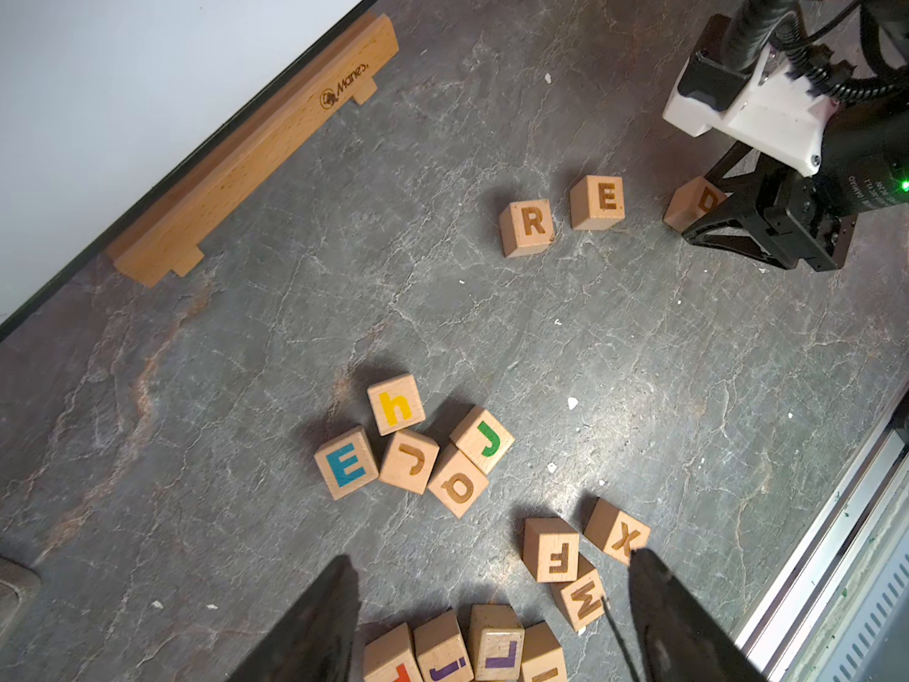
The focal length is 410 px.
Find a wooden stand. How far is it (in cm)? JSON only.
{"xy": [154, 247], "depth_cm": 20.3}
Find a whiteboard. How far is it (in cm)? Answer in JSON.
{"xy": [78, 80], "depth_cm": 16.4}
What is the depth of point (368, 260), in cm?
28.4
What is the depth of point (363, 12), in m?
0.245
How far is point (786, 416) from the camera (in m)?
0.372
